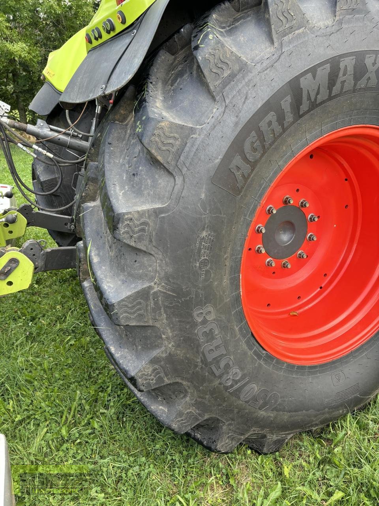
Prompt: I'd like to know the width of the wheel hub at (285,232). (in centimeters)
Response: 30.9 cm, roughly.

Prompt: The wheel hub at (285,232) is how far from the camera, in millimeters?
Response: The wheel hub at (285,232) sits about 3511 mm away.

